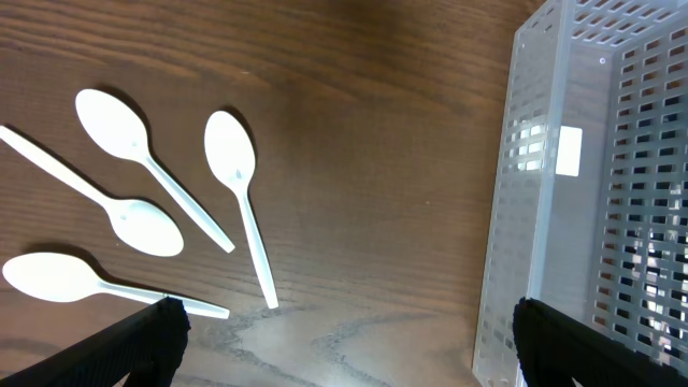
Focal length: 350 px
The forward offset of the white plastic spoon at pixel column 113, row 125 from the gripper's fingertips along the tool axis is 204 mm.
To grasp the basket at pixel column 588, row 247, the jaws have to slide right.
To be in line with the white plastic spoon at pixel column 113, row 125, the fingertips should slide 188 mm left.
Moving straight along its axis, the tool tip reaches the level of the basket at pixel column 588, row 247 after 201 mm.
